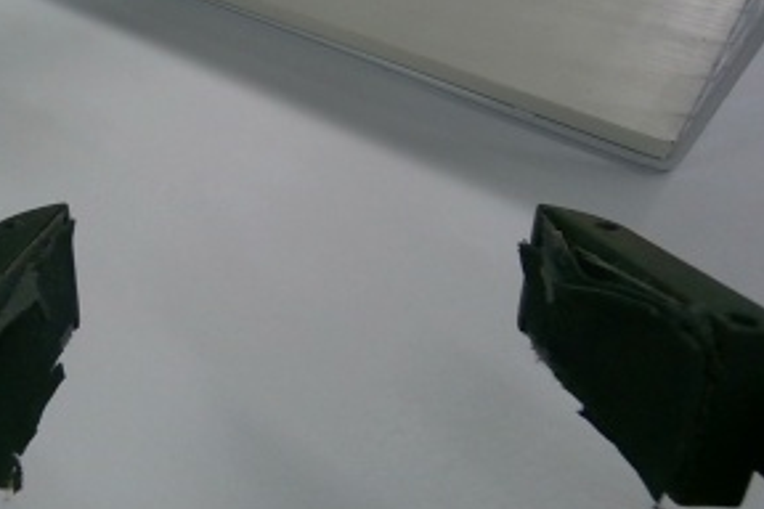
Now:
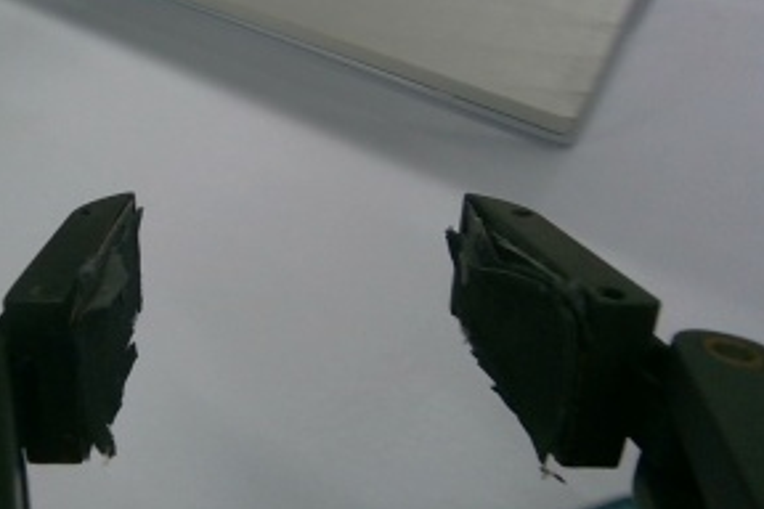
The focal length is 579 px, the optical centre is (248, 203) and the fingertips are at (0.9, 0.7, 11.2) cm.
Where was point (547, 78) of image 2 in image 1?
[642, 97]
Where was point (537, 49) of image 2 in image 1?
[628, 66]
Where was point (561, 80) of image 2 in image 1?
[657, 101]
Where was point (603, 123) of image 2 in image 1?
[708, 148]
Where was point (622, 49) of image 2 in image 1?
[731, 69]
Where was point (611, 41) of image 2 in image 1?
[714, 59]
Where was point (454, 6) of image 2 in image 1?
[533, 19]
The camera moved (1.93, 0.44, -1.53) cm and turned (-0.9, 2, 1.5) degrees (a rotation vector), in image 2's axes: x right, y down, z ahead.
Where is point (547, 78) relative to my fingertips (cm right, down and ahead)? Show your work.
Same point in image 1: (642, 97)
Lens distortion: small
Corrected for the turn = (642, 97) rotated by (0.9, -2, -1.5) degrees = (611, 80)
Disparity in x = 611 - 547 = 64 px
Pixels from centre = 611 - 248 = 363 px
Depth = (focal length * move right - pixels from centre * move ahead) / disparity = (579 * 1.93 - 363 * (-1.53)) / 64 = (1117.47 - (-555.39)) / 64 = 1672.86 / 64 = 26.1 cm
Right of the camera: about 13.6 cm
Down from the camera: about -5.7 cm
From the fingertips = (right, down, depth) - fingertips = (13.6, -5.7, 26.1) - (0.9, 0.7, 11.2) = (12.7, -6.4, 14.9) cm
Between the fingers? no
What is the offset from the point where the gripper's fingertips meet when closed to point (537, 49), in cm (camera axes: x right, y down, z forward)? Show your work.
Same point in image 1: (628, 66)
Lens distortion: small
Corrected for the turn = (628, 66) rotated by (0.9, -2, -1.5) degrees = (597, 50)
Disparity in x = 597 - 537 = 60 px
Pixels from centre = 597 - 248 = 349 px
Depth = (focal length * move right - pixels from centre * move ahead) / disparity = (579 * 1.93 - 349 * (-1.53)) / 60 = (1117.47 - (-533.97)) / 60 = 1651.44 / 60 = 27.5 cm
Right of the camera = (x - centre x) * depth / focal length = (537 - 248) * 27.5 / 579 = 13.7 cm
Down from the camera = (y - centre y) * depth / focal length = (49 - 203) * 27.5 / 579 = -7.3 cm
From the fingertips = (right, down, depth) - fingertips = (13.7, -7.3, 27.5) - (0.9, 0.7, 11.2) = (12.8, -8.0, 16.3) cm
Between the fingers? no
